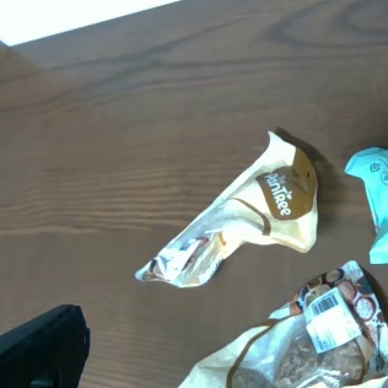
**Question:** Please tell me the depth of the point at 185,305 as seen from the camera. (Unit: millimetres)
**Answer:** Approximately 442 millimetres.

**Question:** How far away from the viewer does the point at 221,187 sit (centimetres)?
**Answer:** Approximately 46.5 centimetres.

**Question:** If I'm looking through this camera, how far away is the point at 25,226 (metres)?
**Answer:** Approximately 0.614 metres.

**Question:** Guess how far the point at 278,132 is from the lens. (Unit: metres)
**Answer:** Approximately 0.448 metres.

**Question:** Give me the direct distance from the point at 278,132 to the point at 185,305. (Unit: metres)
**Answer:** Approximately 0.217 metres.

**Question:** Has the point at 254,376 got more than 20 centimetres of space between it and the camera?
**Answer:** Yes.

